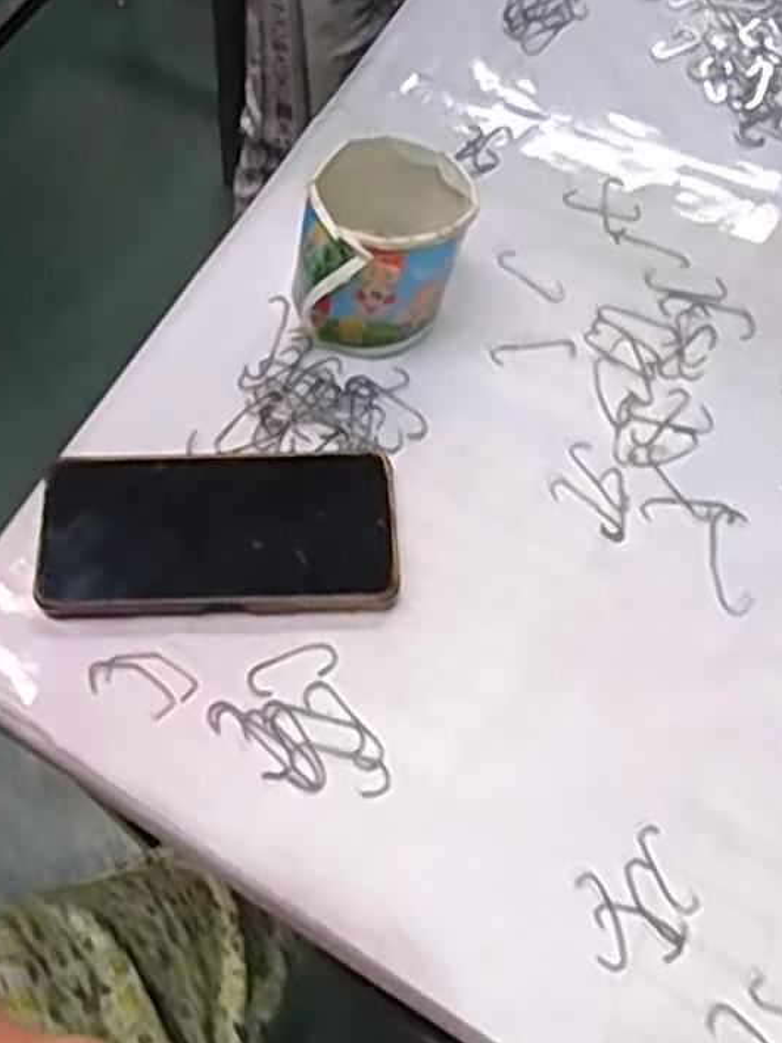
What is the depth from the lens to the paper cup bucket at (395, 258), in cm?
55.6
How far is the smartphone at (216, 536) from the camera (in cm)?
51.2
